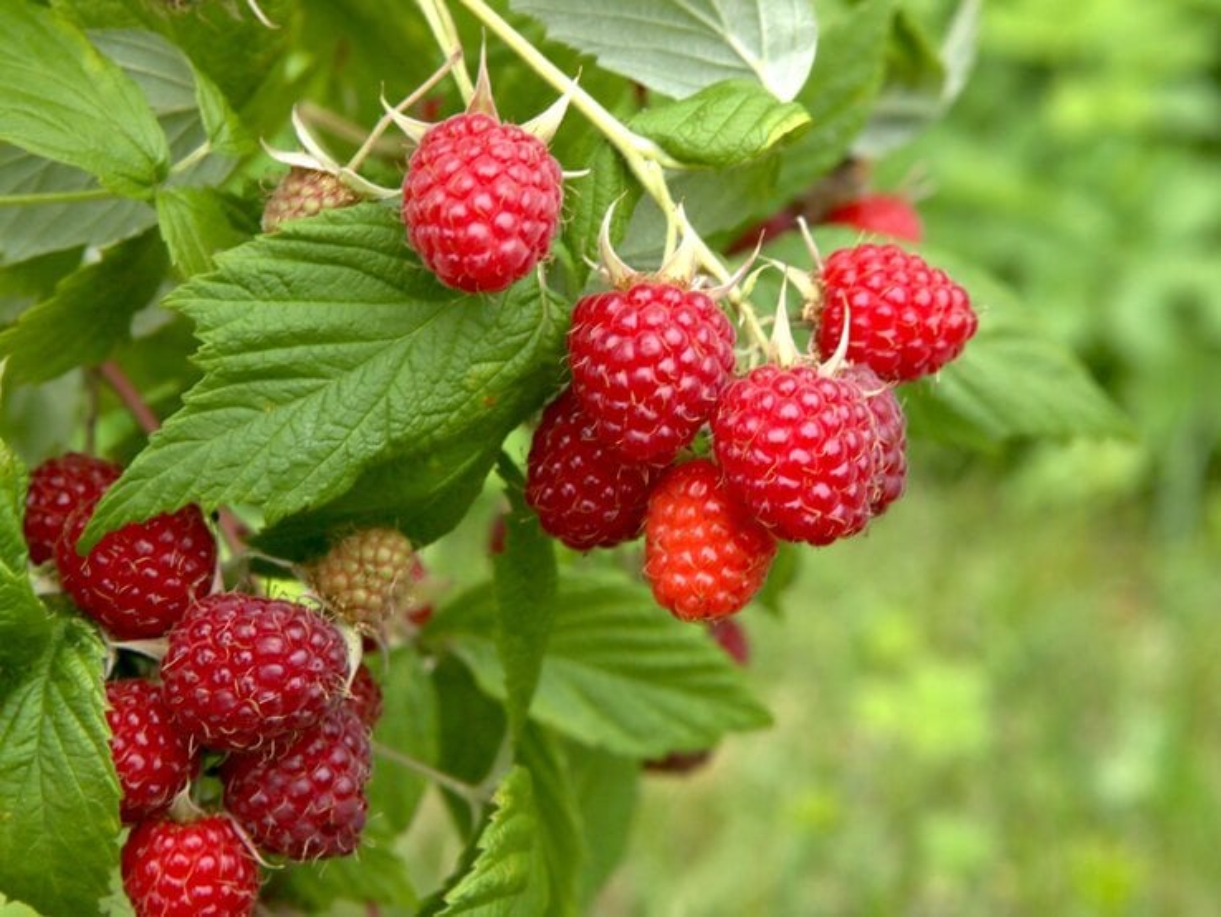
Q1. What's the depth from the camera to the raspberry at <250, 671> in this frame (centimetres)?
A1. It's roughly 30.3cm from the lens.

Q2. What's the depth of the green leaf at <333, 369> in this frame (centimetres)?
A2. It's roughly 31.0cm from the lens.

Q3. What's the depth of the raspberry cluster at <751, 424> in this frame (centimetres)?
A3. It's roughly 29.8cm from the lens.

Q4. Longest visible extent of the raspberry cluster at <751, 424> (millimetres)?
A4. I'd put the raspberry cluster at <751, 424> at 54mm.

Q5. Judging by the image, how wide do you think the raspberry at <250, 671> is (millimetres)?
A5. Best guess: 21mm.

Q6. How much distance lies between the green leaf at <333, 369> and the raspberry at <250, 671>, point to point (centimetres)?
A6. I'd say 3.6cm.

